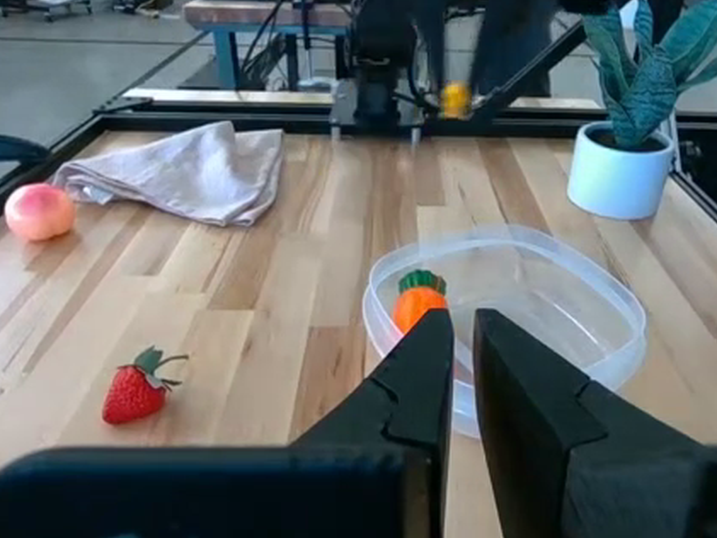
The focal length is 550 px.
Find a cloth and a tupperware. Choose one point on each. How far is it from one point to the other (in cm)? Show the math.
Cloth: at (196, 169), depth ≈ 58.0 cm
Tupperware: at (588, 298), depth ≈ 43.9 cm
Difference in the image plane ≈ 39.0 cm
Depth difference = 58.0 - 43.9 = 14.1 cm
Straight-line distance = √(difference in the image plane² + depth difference²) = √(39.0² + 14.1²) = 41.5 cm
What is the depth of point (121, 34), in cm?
469.7
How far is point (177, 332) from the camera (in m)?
0.40
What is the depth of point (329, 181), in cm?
62.0
